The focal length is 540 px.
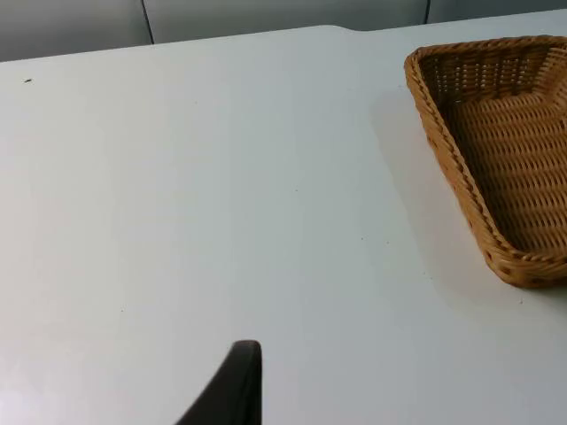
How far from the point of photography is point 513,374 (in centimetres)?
40.4

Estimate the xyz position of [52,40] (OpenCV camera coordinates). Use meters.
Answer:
(-0.327, -0.255, 0.767)

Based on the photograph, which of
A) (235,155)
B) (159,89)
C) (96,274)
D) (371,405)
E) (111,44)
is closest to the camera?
(371,405)

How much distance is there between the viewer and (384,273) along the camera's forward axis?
1.540 feet

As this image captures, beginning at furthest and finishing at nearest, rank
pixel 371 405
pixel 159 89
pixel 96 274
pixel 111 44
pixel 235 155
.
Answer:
pixel 111 44
pixel 159 89
pixel 235 155
pixel 96 274
pixel 371 405

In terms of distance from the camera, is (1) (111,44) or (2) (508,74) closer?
(2) (508,74)

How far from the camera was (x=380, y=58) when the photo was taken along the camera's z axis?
691mm

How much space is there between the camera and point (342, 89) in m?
0.650

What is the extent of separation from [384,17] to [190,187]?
0.427 m

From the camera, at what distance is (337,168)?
1.833ft

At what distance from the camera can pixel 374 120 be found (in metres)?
0.608

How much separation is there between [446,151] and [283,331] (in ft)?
0.714

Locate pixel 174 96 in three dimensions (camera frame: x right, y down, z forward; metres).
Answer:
(-0.134, -0.150, 0.655)

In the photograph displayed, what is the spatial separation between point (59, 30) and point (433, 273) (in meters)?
0.612

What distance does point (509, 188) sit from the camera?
0.520m

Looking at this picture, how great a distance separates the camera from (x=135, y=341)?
0.434 meters

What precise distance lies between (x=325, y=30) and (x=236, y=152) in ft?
0.883

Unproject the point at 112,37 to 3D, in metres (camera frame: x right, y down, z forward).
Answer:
(-0.245, -0.262, 0.776)

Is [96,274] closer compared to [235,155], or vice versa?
[96,274]

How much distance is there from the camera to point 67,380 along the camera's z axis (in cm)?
41.4

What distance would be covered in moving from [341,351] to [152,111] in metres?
0.373

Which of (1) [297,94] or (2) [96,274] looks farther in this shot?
(1) [297,94]

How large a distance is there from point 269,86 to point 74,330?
0.367 m
